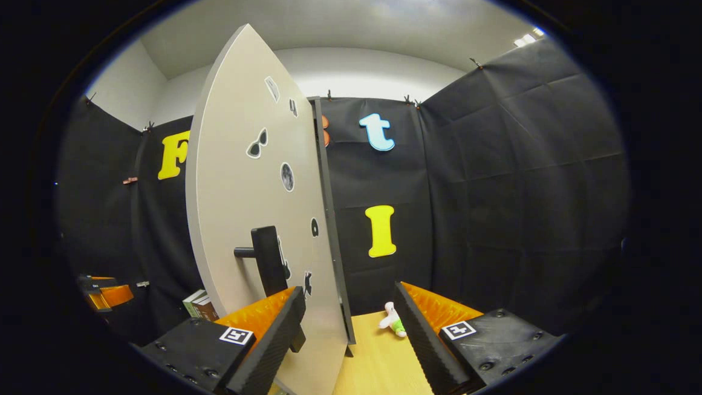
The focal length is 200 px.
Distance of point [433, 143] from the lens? 108.4 cm
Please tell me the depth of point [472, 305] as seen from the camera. 77.4 cm
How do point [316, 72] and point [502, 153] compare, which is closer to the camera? point [502, 153]
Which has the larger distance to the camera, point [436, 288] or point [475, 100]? point [436, 288]
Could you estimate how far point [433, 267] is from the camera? 112.5 cm
